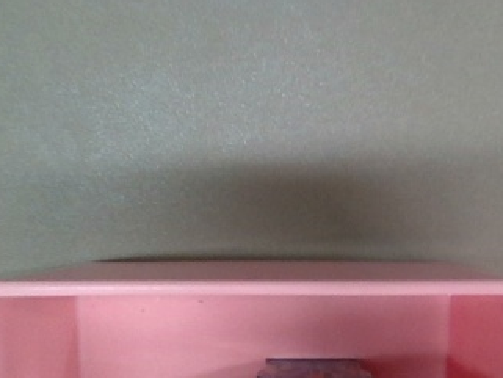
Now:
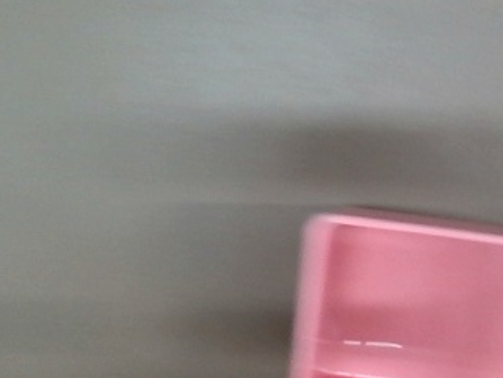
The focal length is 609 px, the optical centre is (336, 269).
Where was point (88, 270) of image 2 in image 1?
out of view
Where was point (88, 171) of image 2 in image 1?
out of view
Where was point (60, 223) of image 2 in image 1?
out of view
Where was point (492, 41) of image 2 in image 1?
out of view
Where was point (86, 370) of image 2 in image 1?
out of view
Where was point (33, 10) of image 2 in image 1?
out of view
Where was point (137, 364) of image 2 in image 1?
out of view
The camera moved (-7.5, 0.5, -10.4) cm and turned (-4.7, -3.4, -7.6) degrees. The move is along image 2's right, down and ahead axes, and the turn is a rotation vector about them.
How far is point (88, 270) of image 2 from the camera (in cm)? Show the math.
In image 1: out of view, so can't triangulate
Depth ≈ 31.6 cm
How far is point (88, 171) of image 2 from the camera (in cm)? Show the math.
In image 1: out of view, so can't triangulate
Depth ≈ 30.3 cm
